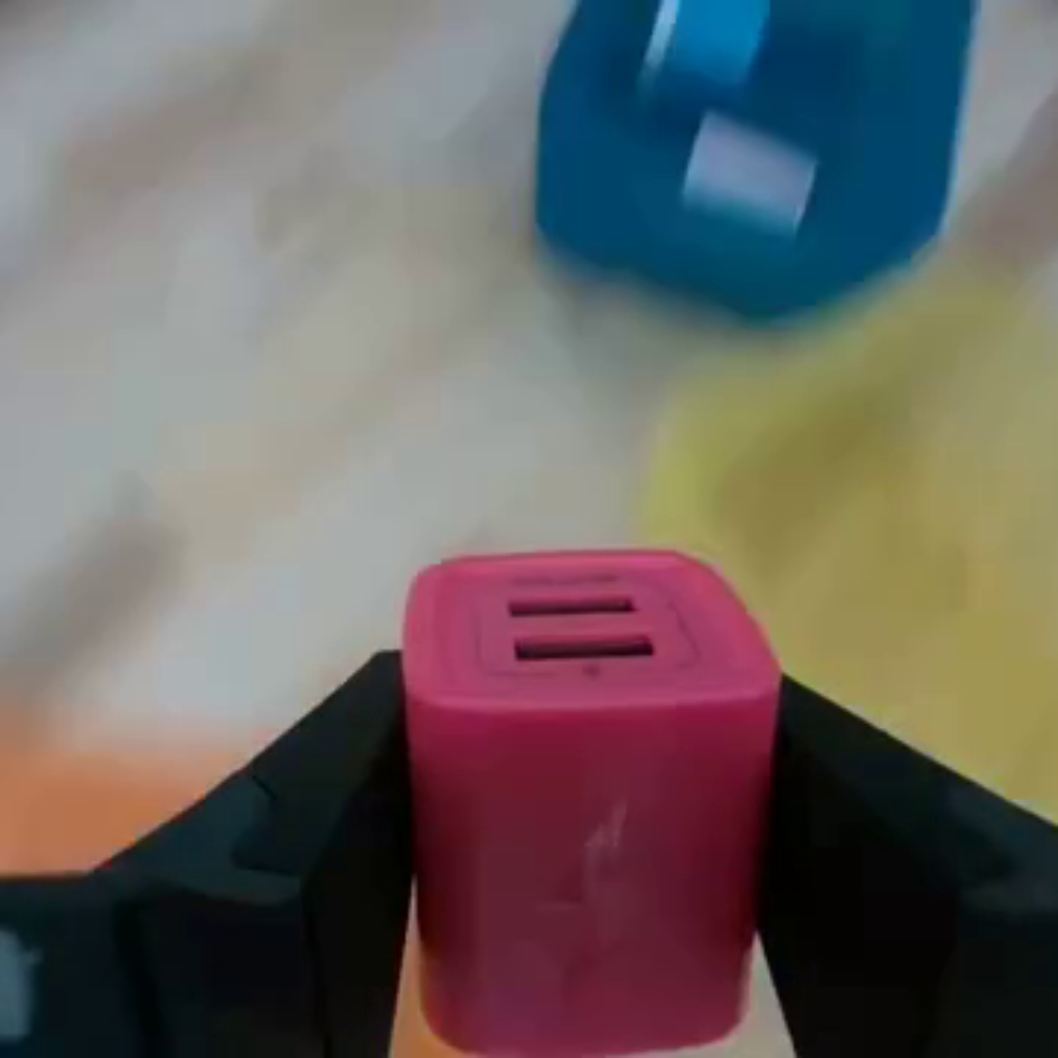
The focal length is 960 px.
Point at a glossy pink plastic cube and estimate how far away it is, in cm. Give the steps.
Pixel: (589, 780)
Edges: (412, 803), (768, 803)
Span in pixels = 768 - 412 = 356 px
Physical span ≈ 3.0 cm
Distance from the camera = focal length * physical span / span in pixels = 960 * 3.0 / 356 = 8.1 cm
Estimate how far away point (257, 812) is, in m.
0.069
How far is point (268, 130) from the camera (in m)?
0.339
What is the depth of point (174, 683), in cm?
26.8
